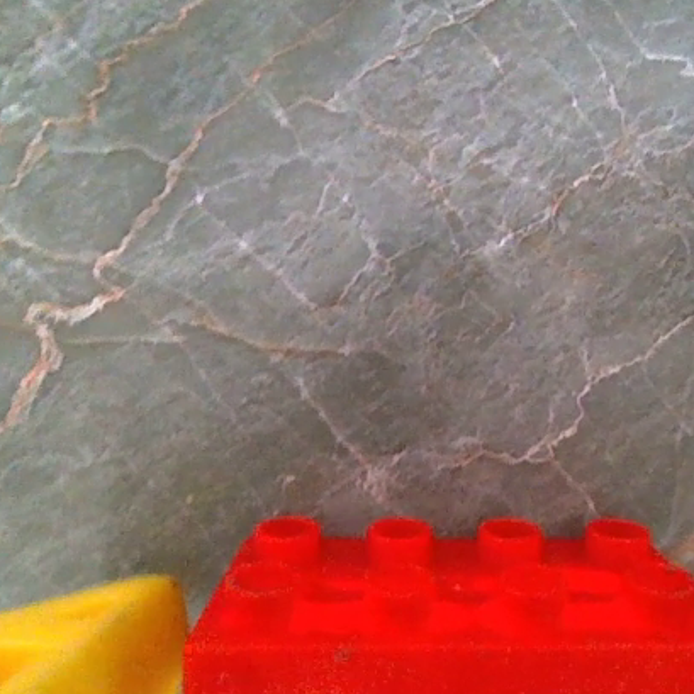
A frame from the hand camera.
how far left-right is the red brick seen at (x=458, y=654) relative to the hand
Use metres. Right: 0.002 m.
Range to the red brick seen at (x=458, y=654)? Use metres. 0.073 m.
